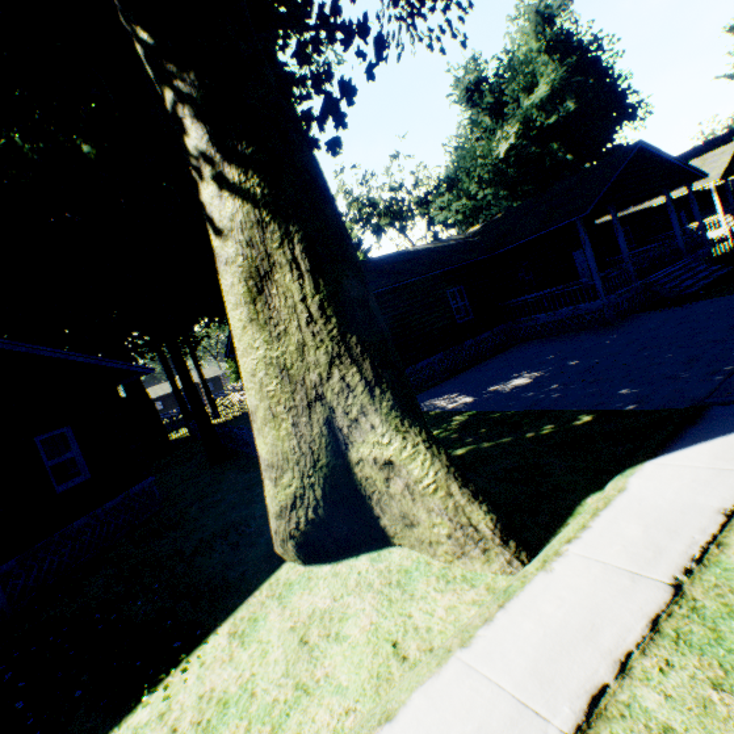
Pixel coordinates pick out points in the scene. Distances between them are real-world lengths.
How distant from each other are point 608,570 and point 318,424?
4044 millimetres

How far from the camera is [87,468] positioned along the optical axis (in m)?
12.0

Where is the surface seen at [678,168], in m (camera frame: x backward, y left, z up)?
(-20.07, -14.88, 9.53)

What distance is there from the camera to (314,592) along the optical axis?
238 inches

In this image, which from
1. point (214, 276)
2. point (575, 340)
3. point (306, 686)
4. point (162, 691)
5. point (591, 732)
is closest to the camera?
point (591, 732)

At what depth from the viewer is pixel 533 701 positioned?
3378 mm

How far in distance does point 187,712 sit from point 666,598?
5026 millimetres

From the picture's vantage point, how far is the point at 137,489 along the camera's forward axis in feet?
43.3

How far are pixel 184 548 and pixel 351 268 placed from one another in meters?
7.43

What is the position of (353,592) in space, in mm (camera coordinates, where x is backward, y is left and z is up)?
(-5728, 183, -3018)

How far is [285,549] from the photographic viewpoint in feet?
22.8

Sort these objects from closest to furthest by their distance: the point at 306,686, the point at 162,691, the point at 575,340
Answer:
the point at 306,686
the point at 162,691
the point at 575,340

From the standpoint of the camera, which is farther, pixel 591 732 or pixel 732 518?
pixel 732 518

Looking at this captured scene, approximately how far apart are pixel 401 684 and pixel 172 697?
293 cm

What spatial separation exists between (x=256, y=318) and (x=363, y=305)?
1777 mm

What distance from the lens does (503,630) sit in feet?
13.6

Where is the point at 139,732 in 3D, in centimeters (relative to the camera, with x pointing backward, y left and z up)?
(-466, 248, -397)

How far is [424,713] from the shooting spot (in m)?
3.60

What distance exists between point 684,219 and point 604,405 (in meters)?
39.9

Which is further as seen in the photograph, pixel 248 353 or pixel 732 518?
pixel 248 353

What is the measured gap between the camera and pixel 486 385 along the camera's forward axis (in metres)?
14.4

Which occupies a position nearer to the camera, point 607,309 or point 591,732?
point 591,732

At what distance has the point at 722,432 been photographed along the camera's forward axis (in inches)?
242
